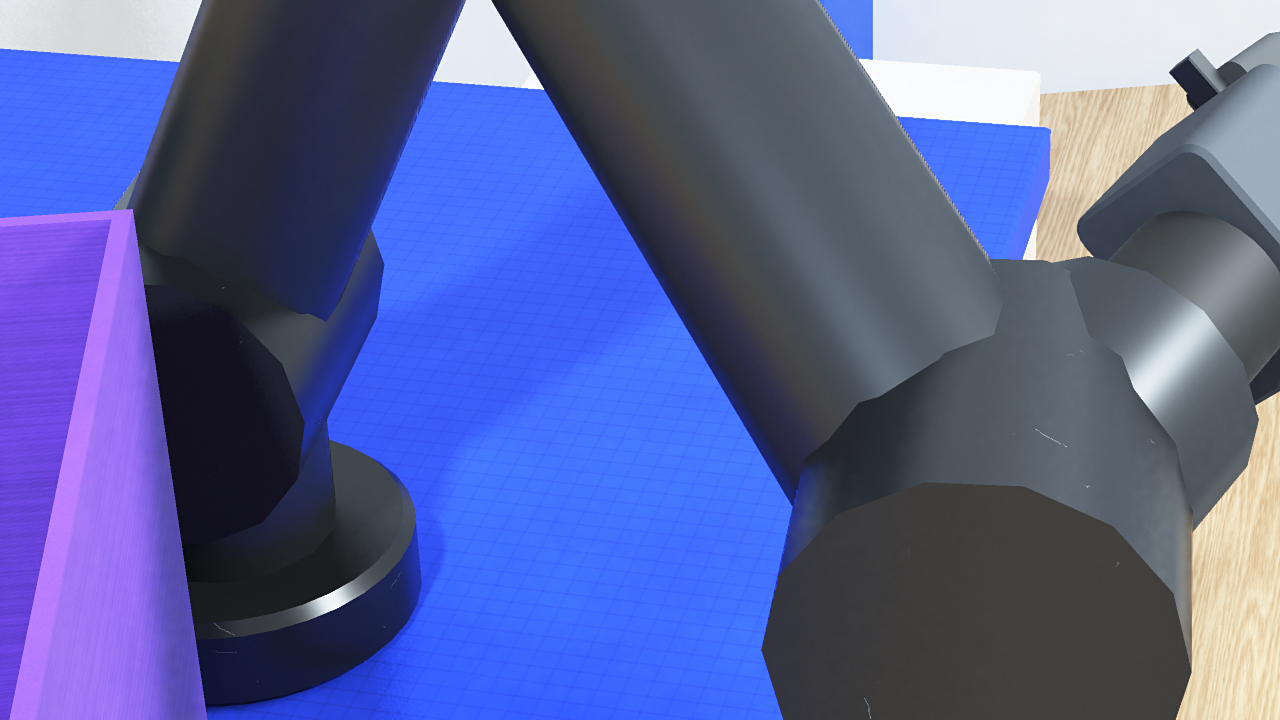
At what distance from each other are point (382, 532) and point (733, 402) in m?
0.298

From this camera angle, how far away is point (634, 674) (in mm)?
1015

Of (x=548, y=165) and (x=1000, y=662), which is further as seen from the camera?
(x=548, y=165)

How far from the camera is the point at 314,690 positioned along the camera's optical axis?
1015 millimetres

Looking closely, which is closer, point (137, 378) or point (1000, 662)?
point (1000, 662)

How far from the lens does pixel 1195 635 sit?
2.549m

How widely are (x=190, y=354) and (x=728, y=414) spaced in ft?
0.923

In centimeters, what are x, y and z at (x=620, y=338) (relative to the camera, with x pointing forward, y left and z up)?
(121.9, 0.8, 0.9)

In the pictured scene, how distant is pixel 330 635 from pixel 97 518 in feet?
0.880

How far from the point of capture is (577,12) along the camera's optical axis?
78.7 cm

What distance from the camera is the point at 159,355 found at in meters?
0.949

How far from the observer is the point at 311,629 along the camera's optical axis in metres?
1.000

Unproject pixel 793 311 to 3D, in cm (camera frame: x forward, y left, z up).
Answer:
(73.7, -3.8, 1.2)

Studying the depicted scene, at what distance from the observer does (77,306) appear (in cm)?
85.9

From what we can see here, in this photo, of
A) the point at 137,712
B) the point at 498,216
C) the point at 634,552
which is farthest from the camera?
the point at 498,216

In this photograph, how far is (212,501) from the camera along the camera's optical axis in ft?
3.198

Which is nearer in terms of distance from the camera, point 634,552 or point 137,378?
point 137,378

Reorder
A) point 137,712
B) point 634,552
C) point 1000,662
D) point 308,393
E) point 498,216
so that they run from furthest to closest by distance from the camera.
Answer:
point 498,216 → point 634,552 → point 308,393 → point 137,712 → point 1000,662

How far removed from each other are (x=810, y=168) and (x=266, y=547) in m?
0.333

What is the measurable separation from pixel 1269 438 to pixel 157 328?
2.026m

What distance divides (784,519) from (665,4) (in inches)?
14.08

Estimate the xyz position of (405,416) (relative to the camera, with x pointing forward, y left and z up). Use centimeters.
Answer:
(117.2, 9.3, -2.2)

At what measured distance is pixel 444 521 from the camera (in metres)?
1.104
